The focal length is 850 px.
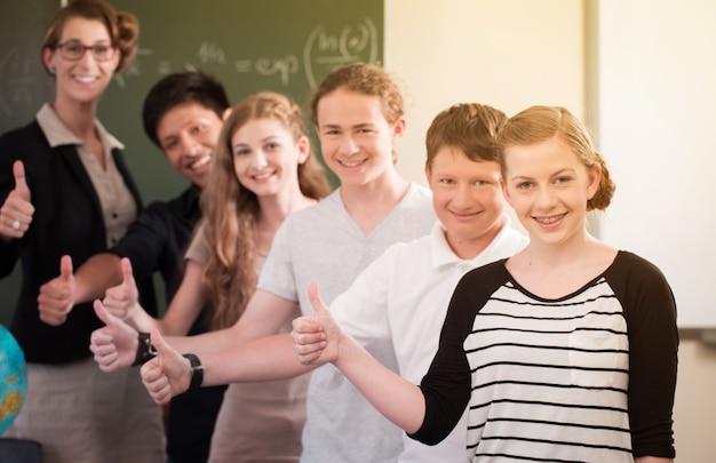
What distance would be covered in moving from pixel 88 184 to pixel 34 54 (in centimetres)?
85

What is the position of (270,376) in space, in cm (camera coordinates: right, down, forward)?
(-22, 36, 214)

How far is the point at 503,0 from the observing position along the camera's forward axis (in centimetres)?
354

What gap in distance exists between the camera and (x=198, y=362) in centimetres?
208

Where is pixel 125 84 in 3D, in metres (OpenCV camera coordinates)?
(-0.96, -0.61, 3.52)

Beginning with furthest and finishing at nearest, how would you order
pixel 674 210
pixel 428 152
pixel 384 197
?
pixel 674 210 > pixel 384 197 > pixel 428 152

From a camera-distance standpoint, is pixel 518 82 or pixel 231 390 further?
pixel 518 82

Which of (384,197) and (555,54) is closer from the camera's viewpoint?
(384,197)

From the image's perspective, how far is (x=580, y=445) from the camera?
4.81 feet

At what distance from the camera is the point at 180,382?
2.03 m

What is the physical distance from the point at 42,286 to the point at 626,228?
2.14 m

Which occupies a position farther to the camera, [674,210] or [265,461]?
[674,210]

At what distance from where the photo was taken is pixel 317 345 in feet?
5.45

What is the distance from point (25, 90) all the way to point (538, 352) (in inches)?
107

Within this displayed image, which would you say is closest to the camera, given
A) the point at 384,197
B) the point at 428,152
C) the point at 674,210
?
the point at 428,152

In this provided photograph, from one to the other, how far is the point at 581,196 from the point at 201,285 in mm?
1632

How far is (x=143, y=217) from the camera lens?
10.1ft

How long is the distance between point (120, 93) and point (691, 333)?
246cm

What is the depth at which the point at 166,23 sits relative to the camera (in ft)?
11.5

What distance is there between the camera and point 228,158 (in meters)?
2.78

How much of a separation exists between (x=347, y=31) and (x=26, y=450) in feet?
6.55

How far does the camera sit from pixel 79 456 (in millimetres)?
2947

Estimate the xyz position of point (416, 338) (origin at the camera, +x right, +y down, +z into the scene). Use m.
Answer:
(0.13, 0.24, 1.91)
